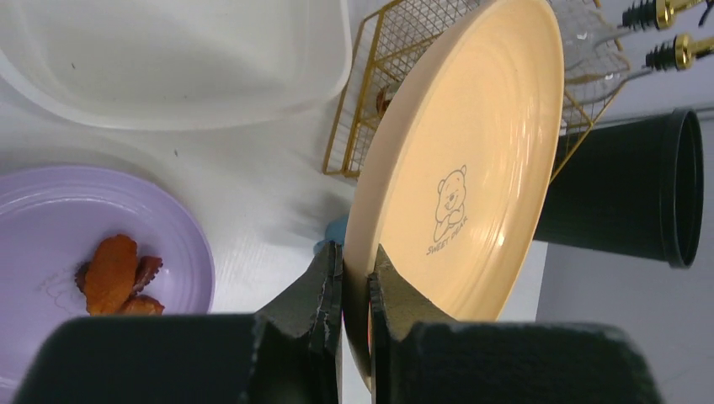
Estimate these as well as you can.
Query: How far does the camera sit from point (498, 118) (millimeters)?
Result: 197
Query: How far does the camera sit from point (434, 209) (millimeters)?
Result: 177
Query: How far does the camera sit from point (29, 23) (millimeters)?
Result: 268
